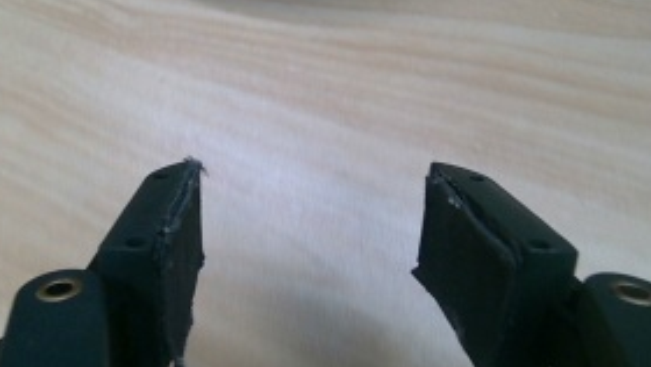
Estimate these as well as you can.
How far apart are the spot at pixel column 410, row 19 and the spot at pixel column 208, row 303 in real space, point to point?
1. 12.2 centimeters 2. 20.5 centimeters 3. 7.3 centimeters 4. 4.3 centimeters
1
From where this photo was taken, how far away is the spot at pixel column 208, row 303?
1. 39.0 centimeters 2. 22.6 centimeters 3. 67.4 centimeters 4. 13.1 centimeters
4
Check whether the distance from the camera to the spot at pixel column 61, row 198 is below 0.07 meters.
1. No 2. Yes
1
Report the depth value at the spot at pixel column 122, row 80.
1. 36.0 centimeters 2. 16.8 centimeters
2
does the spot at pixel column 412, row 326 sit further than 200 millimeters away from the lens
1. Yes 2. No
2
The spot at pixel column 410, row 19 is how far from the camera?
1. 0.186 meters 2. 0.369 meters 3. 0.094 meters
1
